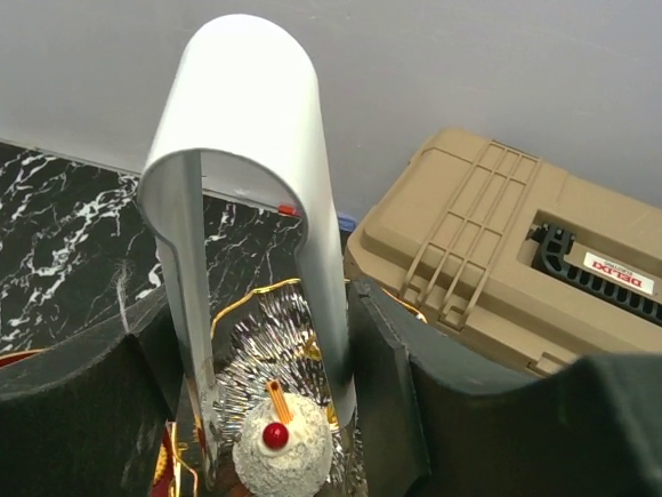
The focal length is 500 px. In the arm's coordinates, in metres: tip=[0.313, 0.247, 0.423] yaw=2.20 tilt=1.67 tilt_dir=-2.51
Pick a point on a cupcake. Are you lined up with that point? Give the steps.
Cupcake: at (283, 457)
Spot straight below the gripper: (268, 286)
Gap right in the image ~ 0.008 m
Gap up in the image ~ 0.002 m
Image right, in the arm's axes = (cos(yaw), sin(yaw)) = (cos(2.20), sin(2.20)) = (-0.589, 0.808)
Image up, in the arm's axes = (-sin(yaw), cos(yaw)) = (-0.808, -0.589)
Move = gap right * image right + gap up * image up = 0.008 * (-0.589, 0.808) + 0.002 * (-0.808, -0.589) = (-0.006, 0.005) m
Target = tip + move = (0.313, 0.247) + (-0.006, 0.005) = (0.307, 0.252) m
Length of the move = sqrt((-0.006)**2 + 0.005**2) = 0.008 m
Lined up (within 0.02 m)? 0.008 < 0.02, so yes
